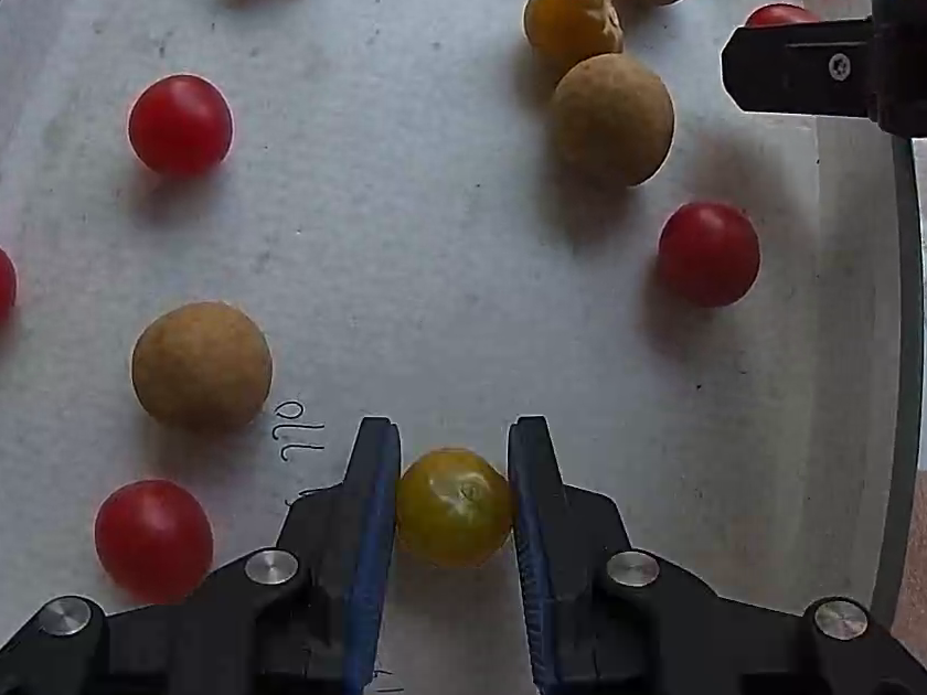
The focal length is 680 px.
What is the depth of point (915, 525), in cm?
14.7
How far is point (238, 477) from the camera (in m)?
0.12
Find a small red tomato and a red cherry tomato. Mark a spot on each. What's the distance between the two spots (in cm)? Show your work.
Small red tomato: at (709, 248), depth: about 13.2 cm
Red cherry tomato: at (150, 527), depth: about 10.4 cm
Gap in the image plane: about 11.5 cm
Depth gap = 13.2 - 10.4 = 2.8 cm
Straight-line distance = sqrt(gap in the image plane^2 + depth gap^2) = sqrt(11.5^2 + 2.8^2) = 11.8 cm
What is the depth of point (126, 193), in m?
0.14
